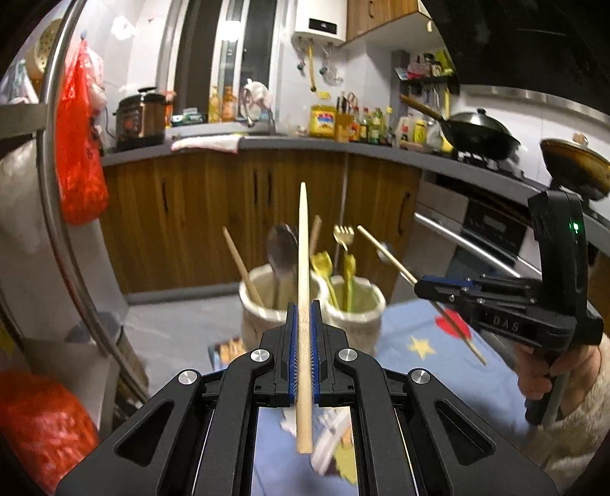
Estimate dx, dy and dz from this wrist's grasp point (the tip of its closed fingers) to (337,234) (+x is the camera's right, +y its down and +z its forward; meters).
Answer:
(0.043, -0.059, 0.185)

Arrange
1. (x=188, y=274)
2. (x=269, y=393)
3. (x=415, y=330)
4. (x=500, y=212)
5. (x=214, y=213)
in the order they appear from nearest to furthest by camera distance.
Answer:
(x=269, y=393) < (x=415, y=330) < (x=500, y=212) < (x=214, y=213) < (x=188, y=274)

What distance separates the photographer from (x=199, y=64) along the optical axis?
1107 mm

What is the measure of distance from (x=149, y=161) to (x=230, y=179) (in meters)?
0.373

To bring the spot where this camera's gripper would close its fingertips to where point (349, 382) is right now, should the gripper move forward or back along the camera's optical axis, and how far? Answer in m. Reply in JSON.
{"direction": "back", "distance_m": 0.061}

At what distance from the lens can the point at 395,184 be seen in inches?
30.48

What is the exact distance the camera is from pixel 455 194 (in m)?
0.543

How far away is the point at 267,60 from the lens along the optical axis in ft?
4.192

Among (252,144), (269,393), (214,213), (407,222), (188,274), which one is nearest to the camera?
(269,393)

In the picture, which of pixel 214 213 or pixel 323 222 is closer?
pixel 214 213

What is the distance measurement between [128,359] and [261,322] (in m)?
0.714

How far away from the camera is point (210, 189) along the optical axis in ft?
3.019

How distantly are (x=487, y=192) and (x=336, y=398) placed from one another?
679mm

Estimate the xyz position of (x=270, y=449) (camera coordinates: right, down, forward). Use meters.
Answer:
(-0.039, 0.219, 0.191)

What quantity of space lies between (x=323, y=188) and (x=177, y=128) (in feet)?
3.285

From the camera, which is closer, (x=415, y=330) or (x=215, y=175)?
(x=415, y=330)

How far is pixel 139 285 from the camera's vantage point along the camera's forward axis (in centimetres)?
98.6

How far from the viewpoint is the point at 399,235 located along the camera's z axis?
0.797 meters

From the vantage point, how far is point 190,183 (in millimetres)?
877

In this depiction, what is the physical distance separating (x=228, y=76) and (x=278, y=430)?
1819mm

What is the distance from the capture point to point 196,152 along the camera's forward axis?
82.6 cm

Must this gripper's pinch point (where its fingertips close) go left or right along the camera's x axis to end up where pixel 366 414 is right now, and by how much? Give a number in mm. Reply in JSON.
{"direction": "right", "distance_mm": 16}

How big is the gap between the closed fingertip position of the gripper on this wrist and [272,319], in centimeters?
6.5

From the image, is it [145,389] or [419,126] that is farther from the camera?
[419,126]

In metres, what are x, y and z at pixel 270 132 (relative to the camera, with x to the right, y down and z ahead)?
(-0.210, -0.710, 1.263)

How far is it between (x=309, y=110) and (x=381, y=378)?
63.42 inches

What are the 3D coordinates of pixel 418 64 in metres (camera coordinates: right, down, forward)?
(0.681, -1.136, 0.954)
